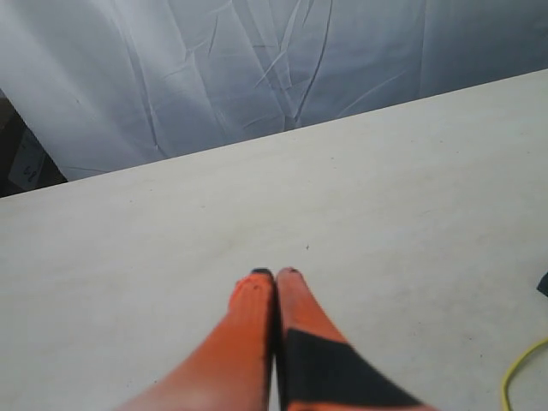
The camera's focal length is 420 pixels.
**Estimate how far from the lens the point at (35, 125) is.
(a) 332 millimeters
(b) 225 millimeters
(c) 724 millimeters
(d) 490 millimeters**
(c)

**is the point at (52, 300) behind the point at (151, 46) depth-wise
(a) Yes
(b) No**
(b)

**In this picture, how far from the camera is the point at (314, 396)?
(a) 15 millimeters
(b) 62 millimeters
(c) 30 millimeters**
(b)

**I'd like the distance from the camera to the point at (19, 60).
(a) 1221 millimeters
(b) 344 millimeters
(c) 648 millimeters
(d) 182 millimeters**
(c)

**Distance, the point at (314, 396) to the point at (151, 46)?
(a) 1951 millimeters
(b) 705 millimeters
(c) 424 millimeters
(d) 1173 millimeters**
(b)

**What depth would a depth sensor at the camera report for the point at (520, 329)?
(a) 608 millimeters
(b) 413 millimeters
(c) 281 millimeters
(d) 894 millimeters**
(b)

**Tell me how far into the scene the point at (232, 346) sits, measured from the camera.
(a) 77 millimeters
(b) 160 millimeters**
(a)

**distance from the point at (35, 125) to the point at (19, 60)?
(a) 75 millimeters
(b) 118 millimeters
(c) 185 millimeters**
(b)

